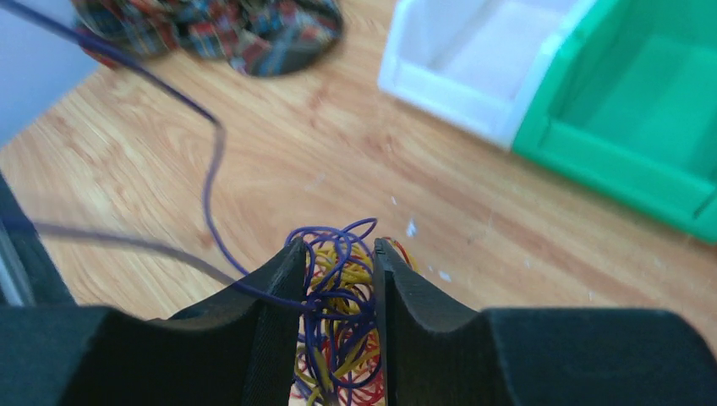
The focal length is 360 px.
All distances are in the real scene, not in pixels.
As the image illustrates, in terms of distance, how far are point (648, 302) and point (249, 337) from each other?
0.25 metres

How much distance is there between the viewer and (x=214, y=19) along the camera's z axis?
399 millimetres

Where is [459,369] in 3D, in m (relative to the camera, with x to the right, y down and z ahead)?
(0.011, 0.018, 0.038)

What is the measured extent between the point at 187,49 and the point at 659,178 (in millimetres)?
456

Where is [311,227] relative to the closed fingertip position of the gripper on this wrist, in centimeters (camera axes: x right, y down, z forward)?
(-2.9, 0.2, 14.1)

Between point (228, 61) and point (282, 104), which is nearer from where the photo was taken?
point (282, 104)

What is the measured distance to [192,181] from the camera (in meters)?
0.35

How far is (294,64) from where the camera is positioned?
372 mm

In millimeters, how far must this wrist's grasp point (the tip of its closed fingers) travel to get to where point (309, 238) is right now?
141

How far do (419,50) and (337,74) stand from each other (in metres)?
0.09

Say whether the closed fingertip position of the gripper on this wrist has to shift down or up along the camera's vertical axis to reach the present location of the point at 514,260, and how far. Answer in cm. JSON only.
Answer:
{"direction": "down", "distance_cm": 2.1}

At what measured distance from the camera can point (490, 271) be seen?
9.60 inches

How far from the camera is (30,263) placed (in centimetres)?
35.8

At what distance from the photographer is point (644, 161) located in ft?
0.68

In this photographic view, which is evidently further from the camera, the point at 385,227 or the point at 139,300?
the point at 139,300

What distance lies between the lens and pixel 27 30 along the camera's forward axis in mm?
448

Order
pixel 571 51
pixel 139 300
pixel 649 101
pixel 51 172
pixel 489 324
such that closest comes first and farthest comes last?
pixel 489 324 < pixel 571 51 < pixel 649 101 < pixel 139 300 < pixel 51 172

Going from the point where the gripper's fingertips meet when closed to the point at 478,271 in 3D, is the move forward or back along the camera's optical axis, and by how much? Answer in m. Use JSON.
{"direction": "forward", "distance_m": 0.096}

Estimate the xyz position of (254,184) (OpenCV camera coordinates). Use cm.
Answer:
(-9.1, -1.5, 32.6)

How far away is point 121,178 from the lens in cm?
37.3

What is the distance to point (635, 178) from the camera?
210 mm

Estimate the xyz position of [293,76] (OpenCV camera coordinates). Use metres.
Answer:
(-0.064, -0.130, 0.379)

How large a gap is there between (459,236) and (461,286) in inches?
1.41

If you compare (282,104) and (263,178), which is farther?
(282,104)

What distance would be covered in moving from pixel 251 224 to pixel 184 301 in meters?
0.08

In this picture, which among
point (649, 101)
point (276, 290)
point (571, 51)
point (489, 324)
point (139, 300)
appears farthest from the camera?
point (139, 300)

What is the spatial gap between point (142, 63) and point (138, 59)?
0.035 ft
